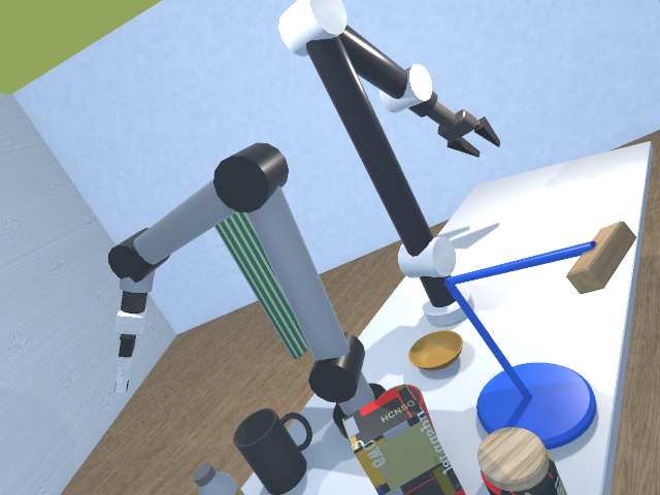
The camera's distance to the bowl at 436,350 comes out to 84cm.
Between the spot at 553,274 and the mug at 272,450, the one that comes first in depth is the mug at 272,450.
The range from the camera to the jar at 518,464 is 42cm.
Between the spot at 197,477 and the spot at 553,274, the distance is 76cm.
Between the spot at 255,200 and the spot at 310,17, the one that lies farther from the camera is the spot at 310,17.
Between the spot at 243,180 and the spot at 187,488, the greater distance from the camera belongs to the spot at 187,488.
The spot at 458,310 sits 88cm from the camera.
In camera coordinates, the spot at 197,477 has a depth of 62cm.
